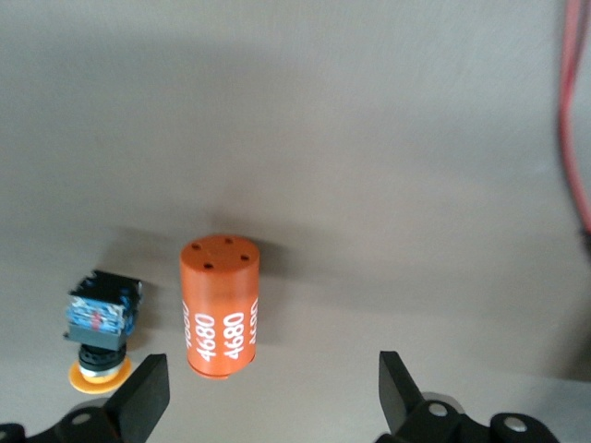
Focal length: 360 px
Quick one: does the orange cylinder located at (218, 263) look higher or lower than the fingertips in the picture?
Higher
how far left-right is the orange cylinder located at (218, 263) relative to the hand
Left 3.4 centimetres
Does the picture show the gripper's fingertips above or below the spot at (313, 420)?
Above
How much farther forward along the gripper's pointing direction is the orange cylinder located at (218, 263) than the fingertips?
3.8 centimetres
